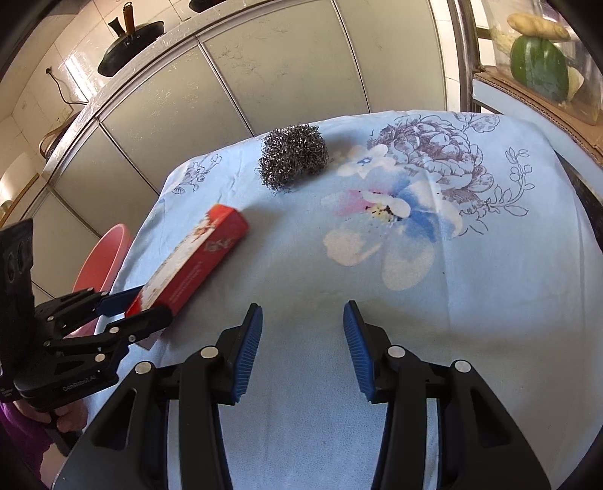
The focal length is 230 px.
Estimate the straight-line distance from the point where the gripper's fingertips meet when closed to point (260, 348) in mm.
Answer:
38

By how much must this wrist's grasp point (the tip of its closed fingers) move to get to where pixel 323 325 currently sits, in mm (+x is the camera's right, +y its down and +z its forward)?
(11, 8, 1)

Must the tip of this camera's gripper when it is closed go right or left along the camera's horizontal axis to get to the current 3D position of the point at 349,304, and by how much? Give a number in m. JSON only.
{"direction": "right", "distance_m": 0.023}

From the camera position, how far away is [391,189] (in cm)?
17.0

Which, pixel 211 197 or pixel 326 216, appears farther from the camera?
pixel 211 197

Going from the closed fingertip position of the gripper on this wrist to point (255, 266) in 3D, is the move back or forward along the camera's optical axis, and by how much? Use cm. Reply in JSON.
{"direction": "forward", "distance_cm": 4.3}

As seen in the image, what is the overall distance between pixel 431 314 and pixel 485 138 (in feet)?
0.593

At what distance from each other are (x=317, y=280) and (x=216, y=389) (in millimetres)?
97

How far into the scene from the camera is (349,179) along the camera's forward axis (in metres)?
0.190

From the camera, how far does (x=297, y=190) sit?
0.668 ft

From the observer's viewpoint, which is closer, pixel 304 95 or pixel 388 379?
pixel 388 379

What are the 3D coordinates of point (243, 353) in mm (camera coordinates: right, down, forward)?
(-24, 42, 84)

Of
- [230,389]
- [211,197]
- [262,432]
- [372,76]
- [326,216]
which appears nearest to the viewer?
[230,389]

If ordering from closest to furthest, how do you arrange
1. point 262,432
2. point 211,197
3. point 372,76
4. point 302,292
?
1. point 262,432
2. point 302,292
3. point 211,197
4. point 372,76

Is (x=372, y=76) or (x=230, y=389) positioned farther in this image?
(x=372, y=76)

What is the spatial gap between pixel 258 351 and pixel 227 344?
53mm

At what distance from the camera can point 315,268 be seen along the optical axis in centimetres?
15.4

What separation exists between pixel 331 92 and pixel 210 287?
2.301ft

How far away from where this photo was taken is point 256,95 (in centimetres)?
56.9

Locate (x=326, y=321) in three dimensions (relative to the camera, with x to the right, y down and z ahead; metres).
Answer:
(0.014, 0.043, 0.131)

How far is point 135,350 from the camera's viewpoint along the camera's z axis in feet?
0.541

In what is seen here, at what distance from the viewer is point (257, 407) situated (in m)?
0.112

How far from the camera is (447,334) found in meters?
0.100

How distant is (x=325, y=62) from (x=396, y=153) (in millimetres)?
582

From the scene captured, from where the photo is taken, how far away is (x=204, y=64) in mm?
449

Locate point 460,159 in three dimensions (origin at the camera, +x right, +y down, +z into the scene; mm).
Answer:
(140, -79, 159)

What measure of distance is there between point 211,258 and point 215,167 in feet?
0.545
